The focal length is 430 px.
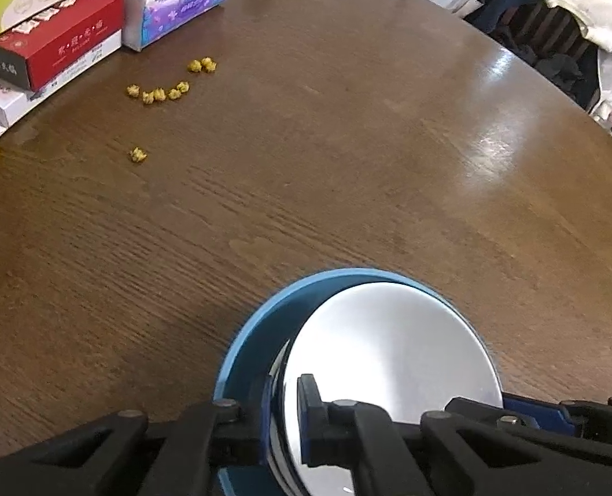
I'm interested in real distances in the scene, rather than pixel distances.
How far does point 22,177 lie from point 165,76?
14.8cm

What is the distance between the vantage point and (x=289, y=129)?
1.122ft

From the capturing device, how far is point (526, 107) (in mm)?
516

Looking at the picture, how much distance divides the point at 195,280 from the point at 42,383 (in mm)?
111

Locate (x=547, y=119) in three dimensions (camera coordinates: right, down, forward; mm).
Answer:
(341, -186, 526)

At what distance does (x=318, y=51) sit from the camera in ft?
1.36

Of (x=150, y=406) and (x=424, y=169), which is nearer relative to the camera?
(x=150, y=406)

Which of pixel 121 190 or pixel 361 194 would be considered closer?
pixel 121 190

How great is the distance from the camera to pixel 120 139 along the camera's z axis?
28.9cm

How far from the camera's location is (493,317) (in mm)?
318

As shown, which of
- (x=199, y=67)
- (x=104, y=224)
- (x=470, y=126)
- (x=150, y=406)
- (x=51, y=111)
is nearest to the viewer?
(x=150, y=406)

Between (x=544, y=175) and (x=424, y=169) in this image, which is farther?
(x=544, y=175)

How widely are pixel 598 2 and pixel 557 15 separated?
0.503ft

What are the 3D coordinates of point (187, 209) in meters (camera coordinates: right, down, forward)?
(-0.078, -0.026, 0.279)

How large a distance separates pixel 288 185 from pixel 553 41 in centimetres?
129.0

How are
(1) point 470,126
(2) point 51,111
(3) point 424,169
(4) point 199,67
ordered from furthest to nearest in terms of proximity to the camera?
(1) point 470,126
(3) point 424,169
(4) point 199,67
(2) point 51,111

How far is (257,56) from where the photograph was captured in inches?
14.93

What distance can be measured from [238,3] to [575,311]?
0.47 m

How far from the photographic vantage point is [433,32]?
530mm

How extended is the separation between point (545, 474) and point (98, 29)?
1.219 ft

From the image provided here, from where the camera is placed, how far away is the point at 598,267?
1.338ft

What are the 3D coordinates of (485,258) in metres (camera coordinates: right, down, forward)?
(0.151, 0.007, 0.345)

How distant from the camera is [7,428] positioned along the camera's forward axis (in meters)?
0.18
